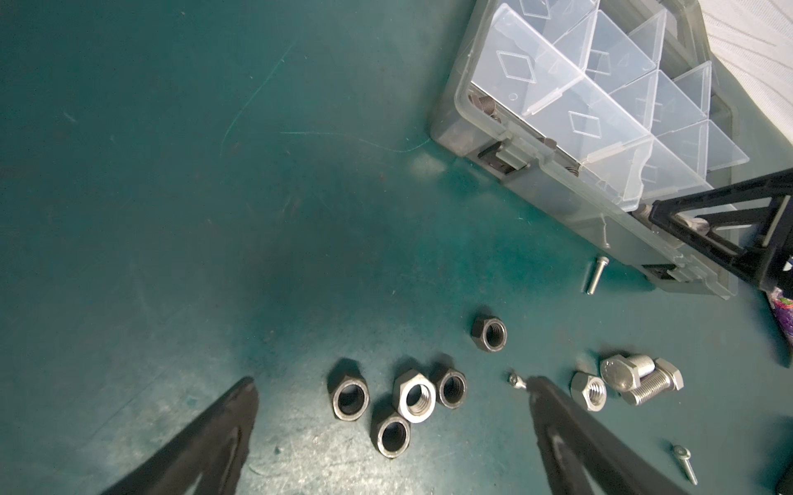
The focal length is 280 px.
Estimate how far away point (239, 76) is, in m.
0.16
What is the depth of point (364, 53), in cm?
19.4
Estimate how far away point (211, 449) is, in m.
0.07
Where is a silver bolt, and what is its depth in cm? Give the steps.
Pixel: (601, 262)
Opposite edges: (586, 293), (604, 256)
Size in the image = sqrt((604 - 586)^2 + (293 - 256)^2) = 41 px
Actual size: about 3.7 cm
Depth = focal length * actual size / size in the image = 280 * 3.7 / 41 = 25.3 cm
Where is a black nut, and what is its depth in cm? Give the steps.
Pixel: (488, 332)
Opposite edges: (471, 334), (506, 334)
Size in the image = 506 - 471 = 35 px
Actual size: about 2.5 cm
Depth = focal length * actual size / size in the image = 280 * 2.5 / 35 = 20.0 cm
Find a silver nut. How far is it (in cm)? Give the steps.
Pixel: (411, 382)
Opposite edges: (396, 380), (431, 413)
Size in the image = sqrt((431 - 396)^2 + (413 - 380)^2) = 48 px
Actual size: about 2.8 cm
Depth = focal length * actual size / size in the image = 280 * 2.8 / 48 = 16.3 cm
